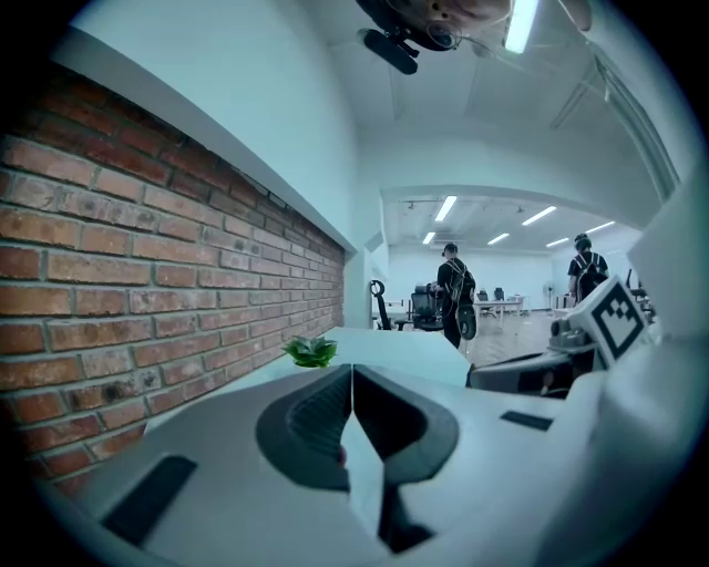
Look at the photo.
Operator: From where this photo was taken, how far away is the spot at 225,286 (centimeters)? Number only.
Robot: 42.7
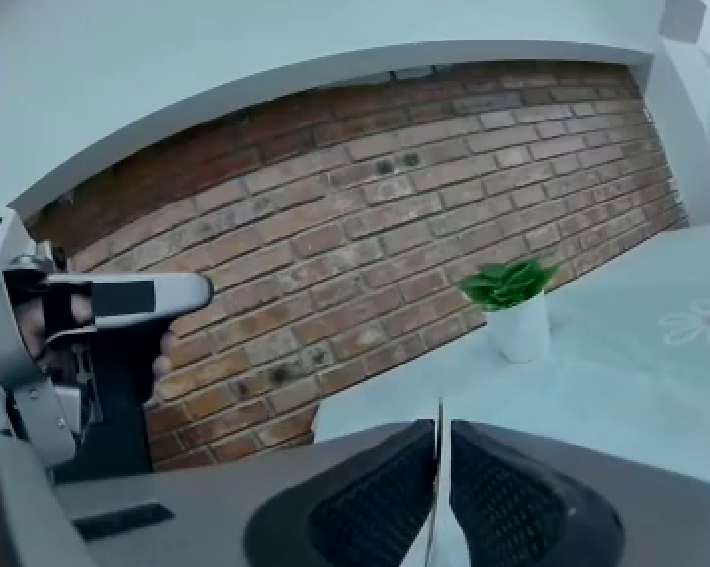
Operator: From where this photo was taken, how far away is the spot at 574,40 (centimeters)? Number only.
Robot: 56.1
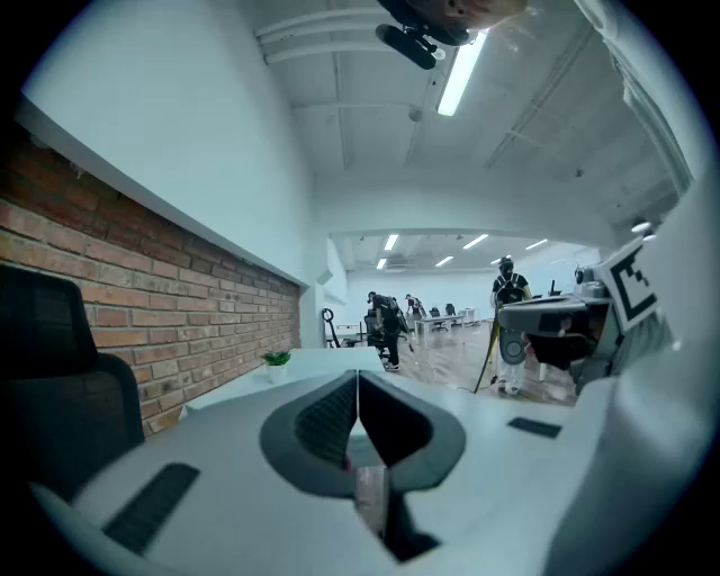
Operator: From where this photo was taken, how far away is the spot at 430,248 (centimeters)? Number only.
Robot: 464.5
